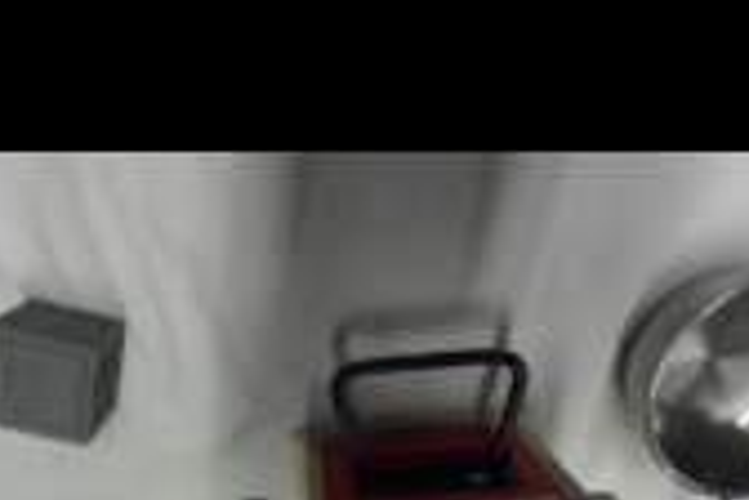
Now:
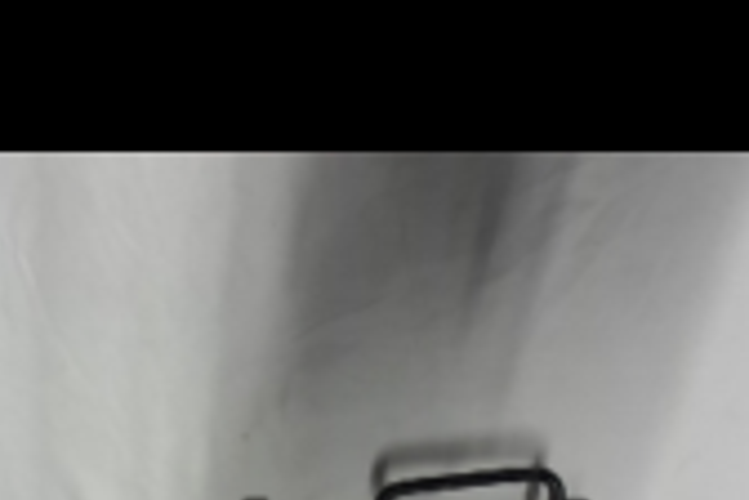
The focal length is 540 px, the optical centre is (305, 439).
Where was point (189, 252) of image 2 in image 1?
out of view
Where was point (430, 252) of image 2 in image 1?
out of view
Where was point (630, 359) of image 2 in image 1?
out of view
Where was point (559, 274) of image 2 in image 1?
out of view
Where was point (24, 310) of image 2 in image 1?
out of view
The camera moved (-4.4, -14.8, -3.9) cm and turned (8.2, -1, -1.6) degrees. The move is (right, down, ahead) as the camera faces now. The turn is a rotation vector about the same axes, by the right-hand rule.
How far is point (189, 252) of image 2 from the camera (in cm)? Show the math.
Match in image 1: out of view, so can't triangulate
Depth ≈ 28.9 cm
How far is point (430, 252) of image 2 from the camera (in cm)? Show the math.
Match in image 1: out of view, so can't triangulate
Depth ≈ 28.8 cm
